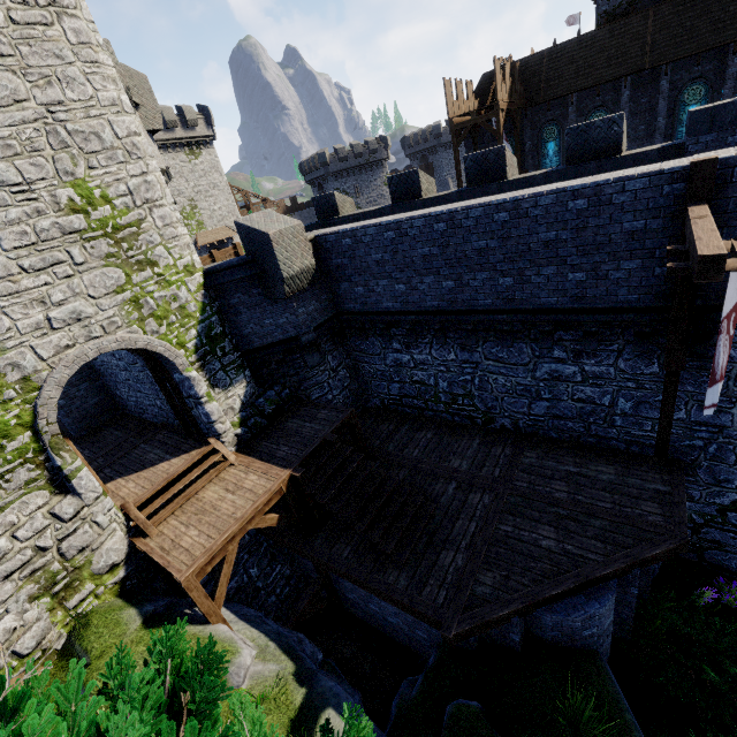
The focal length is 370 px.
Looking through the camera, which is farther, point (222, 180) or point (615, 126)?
point (222, 180)

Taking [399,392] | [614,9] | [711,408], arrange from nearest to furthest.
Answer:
[711,408] < [399,392] < [614,9]

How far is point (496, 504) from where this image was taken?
951 cm

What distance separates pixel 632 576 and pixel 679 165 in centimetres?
802

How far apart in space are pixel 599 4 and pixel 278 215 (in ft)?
100

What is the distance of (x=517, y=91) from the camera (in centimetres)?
2486

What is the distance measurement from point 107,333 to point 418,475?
890 centimetres

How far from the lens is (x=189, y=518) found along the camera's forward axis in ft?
29.2

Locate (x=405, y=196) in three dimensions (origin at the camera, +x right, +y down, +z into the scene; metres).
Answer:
(1.39, -6.42, 13.73)

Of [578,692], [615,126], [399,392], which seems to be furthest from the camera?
[399,392]

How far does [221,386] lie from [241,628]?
6.13m

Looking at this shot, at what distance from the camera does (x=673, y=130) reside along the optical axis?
23.7 m

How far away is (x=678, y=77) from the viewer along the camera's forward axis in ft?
73.8

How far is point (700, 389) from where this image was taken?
27.5ft

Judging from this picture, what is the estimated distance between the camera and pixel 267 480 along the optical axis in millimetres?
9422

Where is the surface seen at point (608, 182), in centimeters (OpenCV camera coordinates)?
(457, -354, 702)

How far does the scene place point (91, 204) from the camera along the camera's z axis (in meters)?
7.96

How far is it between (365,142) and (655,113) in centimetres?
3990

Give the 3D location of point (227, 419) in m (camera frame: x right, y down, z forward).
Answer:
(-4.15, 1.51, 10.83)

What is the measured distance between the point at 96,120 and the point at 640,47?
3089cm

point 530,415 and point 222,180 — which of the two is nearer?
point 530,415

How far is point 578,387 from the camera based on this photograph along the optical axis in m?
9.87

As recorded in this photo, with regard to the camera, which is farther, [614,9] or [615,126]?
[614,9]
